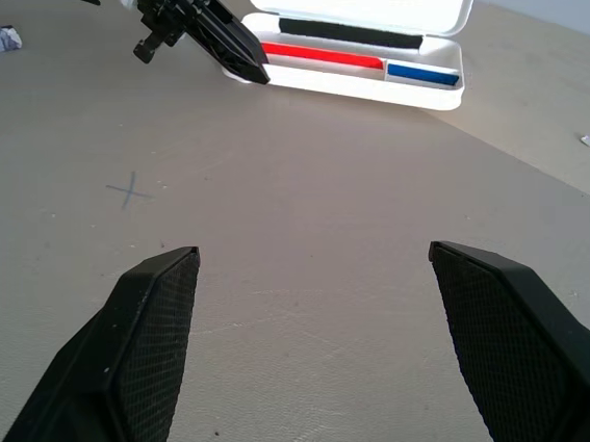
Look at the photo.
Let me know the depth of the spot at pixel [550, 174]. (Unit: mm) No need to be exact.
292
Let me know the depth of the spot at pixel [275, 122]. (Unit: mm) No need to be exact.
299
Let me know the depth of the spot at pixel [99, 144]. (Unit: mm) No need to be exact.
268
Let me know the depth of the spot at pixel [54, 172]. (Unit: mm) No need to be exact.
248
Let me know the depth of the spot at pixel [410, 158]. (Unit: mm) No need to be exact.
283
Let me know the depth of the spot at pixel [437, 121]. (Unit: mm) No need to be exact.
329
